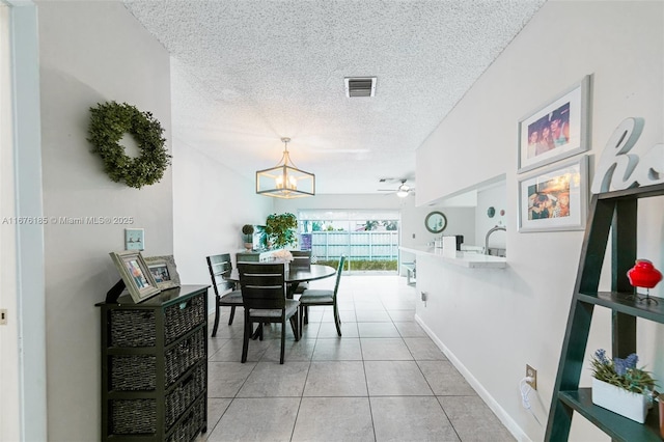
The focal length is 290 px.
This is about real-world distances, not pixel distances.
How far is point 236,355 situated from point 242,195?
11.9ft

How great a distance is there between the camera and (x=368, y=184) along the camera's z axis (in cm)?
671

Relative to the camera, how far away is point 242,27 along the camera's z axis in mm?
1620

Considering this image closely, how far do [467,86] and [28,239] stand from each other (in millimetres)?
2783

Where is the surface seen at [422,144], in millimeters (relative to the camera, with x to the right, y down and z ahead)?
(1186, -996, 3732)

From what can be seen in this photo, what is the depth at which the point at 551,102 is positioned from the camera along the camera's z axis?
1448 mm

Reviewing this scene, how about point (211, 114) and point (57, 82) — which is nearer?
point (57, 82)

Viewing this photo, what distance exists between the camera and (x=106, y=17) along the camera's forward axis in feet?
4.56

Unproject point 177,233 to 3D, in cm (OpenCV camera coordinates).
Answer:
(-197, 17, 366)

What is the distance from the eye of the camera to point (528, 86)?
164cm

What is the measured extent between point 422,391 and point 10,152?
2768 millimetres

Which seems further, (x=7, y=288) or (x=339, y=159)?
(x=339, y=159)

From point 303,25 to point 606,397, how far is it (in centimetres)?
210

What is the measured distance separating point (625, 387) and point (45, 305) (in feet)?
6.75

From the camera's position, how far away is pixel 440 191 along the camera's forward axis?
10.3 ft

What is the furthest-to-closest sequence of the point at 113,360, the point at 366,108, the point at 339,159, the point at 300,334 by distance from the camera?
1. the point at 339,159
2. the point at 300,334
3. the point at 366,108
4. the point at 113,360

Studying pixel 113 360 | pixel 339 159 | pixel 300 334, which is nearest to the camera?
pixel 113 360

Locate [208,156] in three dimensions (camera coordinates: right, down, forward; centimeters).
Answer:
(-191, -100, 441)

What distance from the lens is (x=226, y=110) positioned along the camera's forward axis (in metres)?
2.72

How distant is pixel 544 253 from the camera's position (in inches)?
59.2

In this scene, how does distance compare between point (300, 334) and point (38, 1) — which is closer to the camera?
point (38, 1)

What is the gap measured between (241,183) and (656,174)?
5.76 metres

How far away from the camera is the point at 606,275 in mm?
1159
